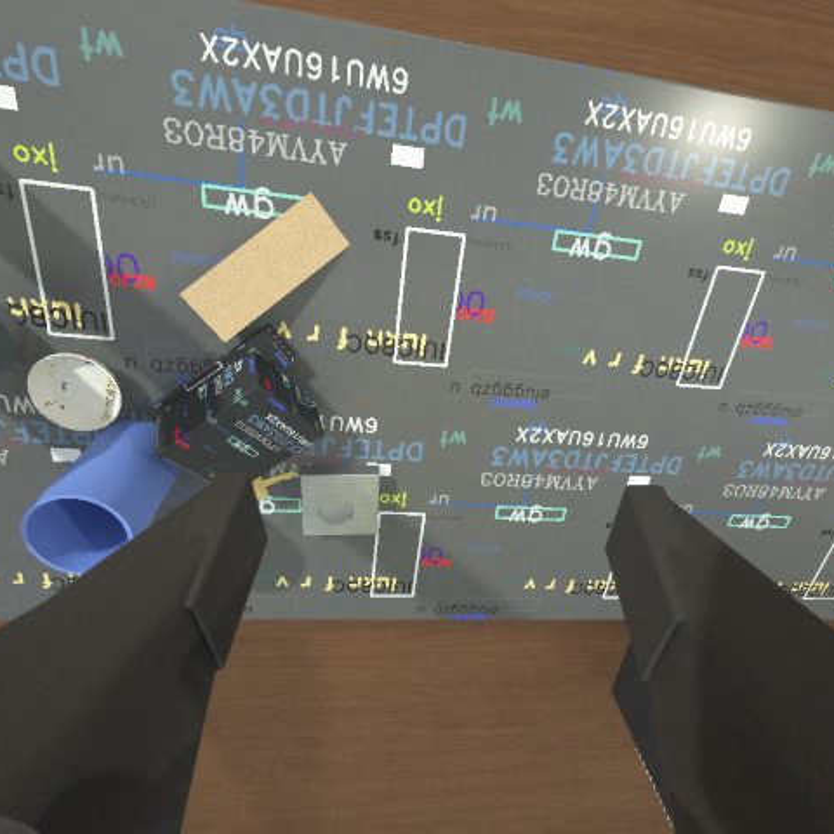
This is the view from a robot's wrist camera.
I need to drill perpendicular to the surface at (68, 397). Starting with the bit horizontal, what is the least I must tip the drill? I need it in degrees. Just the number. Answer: 89
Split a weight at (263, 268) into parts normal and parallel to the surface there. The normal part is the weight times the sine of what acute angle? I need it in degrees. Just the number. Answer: 78
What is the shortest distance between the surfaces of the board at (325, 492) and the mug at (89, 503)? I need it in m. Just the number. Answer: 0.10
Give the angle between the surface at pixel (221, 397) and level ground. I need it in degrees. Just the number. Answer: 66
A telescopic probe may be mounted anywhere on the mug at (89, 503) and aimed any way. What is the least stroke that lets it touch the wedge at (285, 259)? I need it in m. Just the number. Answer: 0.10
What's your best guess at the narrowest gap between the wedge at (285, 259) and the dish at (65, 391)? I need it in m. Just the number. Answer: 0.09
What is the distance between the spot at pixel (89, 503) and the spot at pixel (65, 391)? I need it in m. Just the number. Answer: 0.09
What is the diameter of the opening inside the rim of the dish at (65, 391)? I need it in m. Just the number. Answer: 0.06
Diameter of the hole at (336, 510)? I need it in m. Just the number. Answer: 0.03
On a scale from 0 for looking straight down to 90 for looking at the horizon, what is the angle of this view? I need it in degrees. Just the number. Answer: 26
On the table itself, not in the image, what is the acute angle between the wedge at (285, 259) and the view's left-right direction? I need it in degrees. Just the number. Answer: 35
